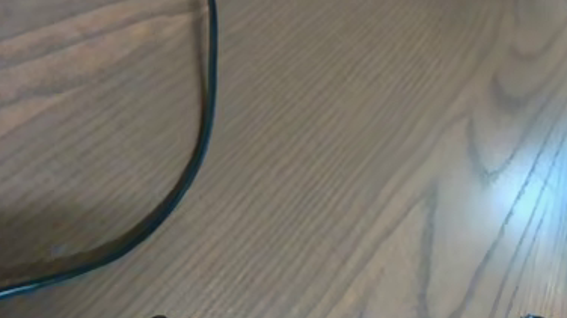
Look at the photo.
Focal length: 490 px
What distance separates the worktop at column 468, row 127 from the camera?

37.1 centimeters

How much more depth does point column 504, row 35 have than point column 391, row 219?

16.4 centimeters

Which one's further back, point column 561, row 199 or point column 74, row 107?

point column 561, row 199

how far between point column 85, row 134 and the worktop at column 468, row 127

27.0 centimeters

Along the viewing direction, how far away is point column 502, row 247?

32.9 centimeters

